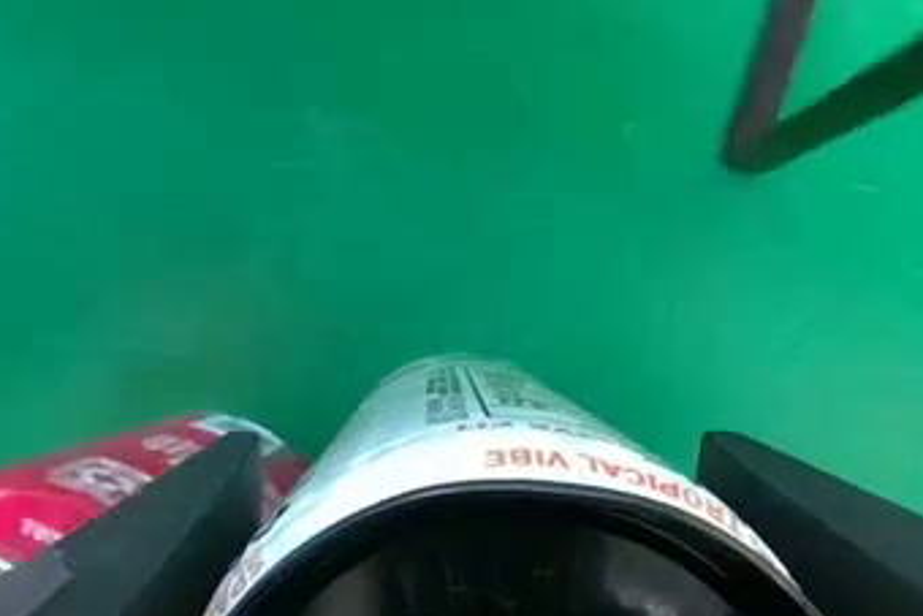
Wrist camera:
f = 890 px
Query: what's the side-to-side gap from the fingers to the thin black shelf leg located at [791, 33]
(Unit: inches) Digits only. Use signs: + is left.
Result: -3.7
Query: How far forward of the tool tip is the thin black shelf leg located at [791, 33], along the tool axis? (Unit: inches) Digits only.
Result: 6.6
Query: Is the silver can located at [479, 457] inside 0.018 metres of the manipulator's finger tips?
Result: nope
